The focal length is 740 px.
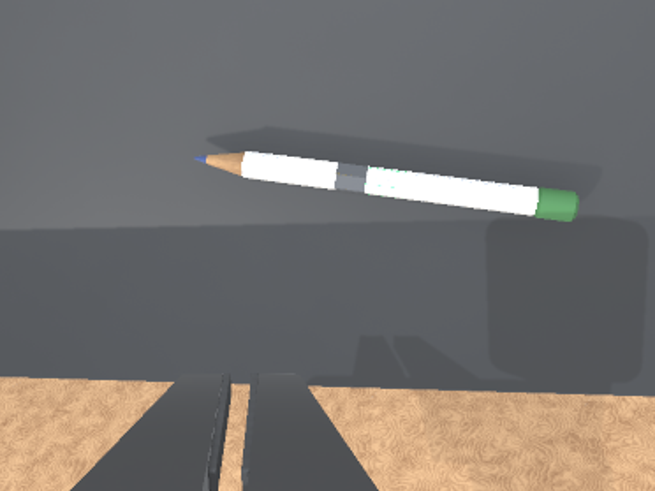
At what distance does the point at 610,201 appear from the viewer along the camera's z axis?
22.3 cm

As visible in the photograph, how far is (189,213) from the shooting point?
245 millimetres

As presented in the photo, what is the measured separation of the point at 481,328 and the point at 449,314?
0.011 m

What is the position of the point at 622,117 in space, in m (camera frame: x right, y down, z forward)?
(0.082, -0.036, 0.212)

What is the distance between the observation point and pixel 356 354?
10.30 inches

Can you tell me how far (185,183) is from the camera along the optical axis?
240mm

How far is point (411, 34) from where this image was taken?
0.684ft

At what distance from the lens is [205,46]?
0.218 metres

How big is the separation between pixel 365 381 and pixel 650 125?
12.4cm

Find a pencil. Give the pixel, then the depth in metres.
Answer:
(400,183), 0.221 metres

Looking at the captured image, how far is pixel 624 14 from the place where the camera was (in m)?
0.199

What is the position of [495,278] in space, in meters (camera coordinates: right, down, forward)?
(0.053, 0.011, 0.240)

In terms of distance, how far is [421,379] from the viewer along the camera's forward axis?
10.33 inches
